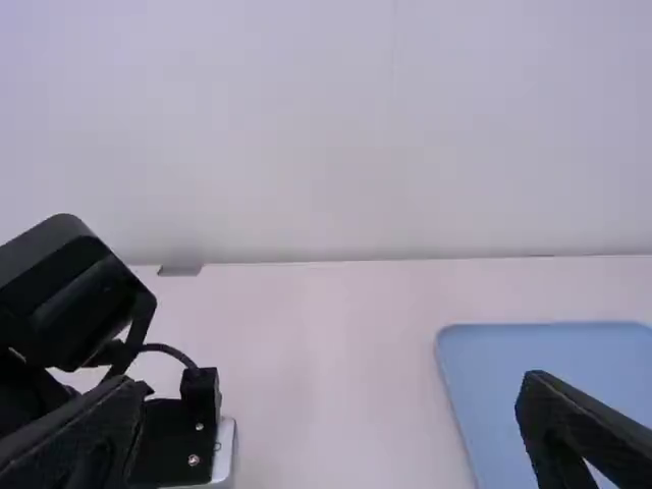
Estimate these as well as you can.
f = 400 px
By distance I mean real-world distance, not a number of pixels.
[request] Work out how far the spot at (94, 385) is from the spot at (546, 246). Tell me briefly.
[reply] That's roughly 65.7 cm.
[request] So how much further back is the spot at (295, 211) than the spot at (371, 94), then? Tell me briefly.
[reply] 8.7 cm behind.
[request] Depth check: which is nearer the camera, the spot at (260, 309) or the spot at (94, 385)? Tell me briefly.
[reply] It's the spot at (94, 385).
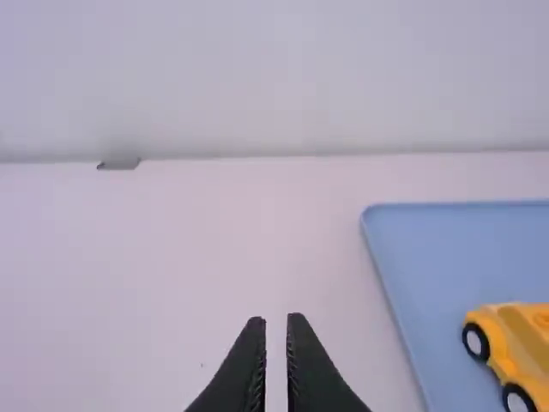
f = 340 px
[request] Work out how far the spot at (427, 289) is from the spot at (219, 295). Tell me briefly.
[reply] That's roughly 20.1 cm.
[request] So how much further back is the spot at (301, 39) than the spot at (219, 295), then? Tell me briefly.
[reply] 15.4 cm behind.
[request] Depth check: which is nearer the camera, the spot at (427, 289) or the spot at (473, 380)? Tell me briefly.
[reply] It's the spot at (473, 380).
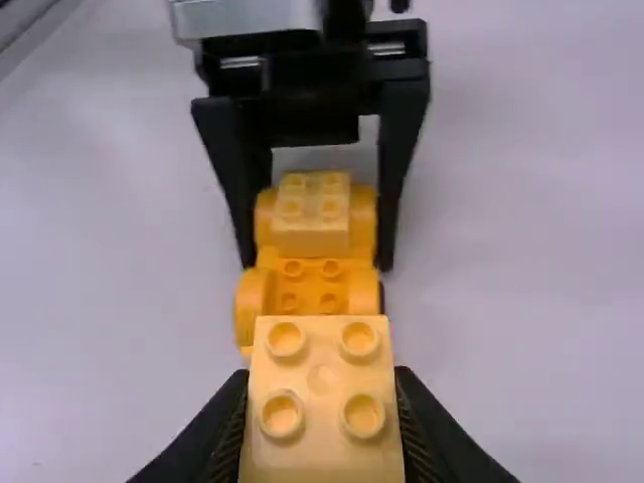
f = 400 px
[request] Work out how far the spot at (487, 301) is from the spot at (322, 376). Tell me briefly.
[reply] That's roughly 11.7 cm.
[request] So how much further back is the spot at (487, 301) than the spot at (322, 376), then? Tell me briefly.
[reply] 9.1 cm behind.
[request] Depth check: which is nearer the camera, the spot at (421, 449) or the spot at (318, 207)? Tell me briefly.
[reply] It's the spot at (421, 449).
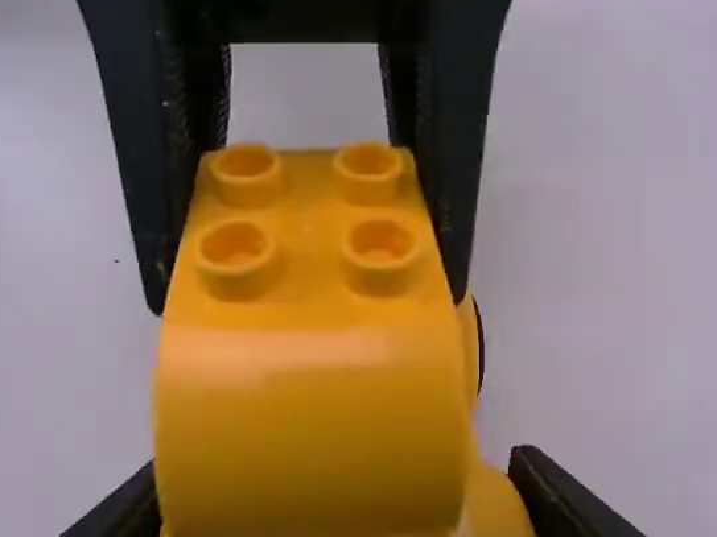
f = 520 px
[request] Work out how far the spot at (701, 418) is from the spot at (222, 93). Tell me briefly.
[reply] That's roughly 13.2 cm.
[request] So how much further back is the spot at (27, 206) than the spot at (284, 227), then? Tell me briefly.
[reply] 10.4 cm behind.
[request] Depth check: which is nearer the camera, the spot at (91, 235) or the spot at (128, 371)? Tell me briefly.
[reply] It's the spot at (128, 371).
